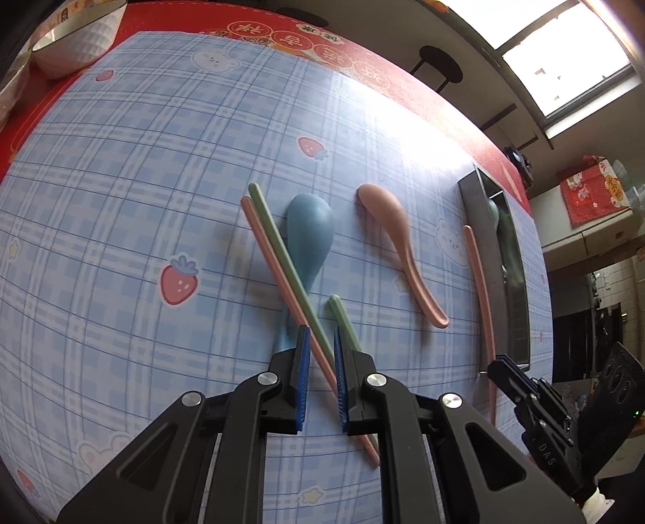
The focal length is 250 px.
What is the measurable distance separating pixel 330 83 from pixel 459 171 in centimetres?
23.5

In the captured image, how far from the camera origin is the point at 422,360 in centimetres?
19.6

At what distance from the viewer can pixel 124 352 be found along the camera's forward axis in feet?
0.349

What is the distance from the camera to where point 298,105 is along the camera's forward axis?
0.713ft

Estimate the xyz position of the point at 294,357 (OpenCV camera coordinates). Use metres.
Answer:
(-0.010, 0.035, 0.093)

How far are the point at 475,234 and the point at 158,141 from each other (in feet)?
1.178

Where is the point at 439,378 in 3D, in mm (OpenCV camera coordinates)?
(113, 105, 200)

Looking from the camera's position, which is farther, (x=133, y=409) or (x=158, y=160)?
(x=158, y=160)

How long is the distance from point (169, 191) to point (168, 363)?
0.371 feet

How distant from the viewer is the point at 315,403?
0.148m

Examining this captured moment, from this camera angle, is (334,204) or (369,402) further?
(334,204)

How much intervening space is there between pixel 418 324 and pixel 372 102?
285 millimetres

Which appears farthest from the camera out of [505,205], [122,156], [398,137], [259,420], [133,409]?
[505,205]

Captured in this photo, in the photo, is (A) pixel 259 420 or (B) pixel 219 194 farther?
(B) pixel 219 194

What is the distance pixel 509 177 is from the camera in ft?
1.625

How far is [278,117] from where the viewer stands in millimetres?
201

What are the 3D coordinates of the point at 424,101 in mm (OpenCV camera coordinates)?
(201, -323, 370)

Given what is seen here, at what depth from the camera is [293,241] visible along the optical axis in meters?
0.159

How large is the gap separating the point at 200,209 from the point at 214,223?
0.046 feet

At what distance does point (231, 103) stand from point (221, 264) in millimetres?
156

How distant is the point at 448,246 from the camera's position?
0.254 m

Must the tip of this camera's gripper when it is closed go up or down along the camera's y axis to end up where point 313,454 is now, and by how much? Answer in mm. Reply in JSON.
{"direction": "down", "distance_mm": 94}

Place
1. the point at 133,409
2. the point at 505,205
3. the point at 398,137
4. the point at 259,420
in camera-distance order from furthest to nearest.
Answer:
the point at 505,205, the point at 398,137, the point at 133,409, the point at 259,420

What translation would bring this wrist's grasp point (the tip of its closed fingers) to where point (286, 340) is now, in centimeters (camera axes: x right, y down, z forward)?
(-2.1, 1.0, 1.8)

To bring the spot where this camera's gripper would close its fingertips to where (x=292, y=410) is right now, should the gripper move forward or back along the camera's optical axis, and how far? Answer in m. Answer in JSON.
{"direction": "back", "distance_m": 0.062}

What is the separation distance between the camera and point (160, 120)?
0.149 m

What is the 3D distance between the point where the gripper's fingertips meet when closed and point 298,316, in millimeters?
22
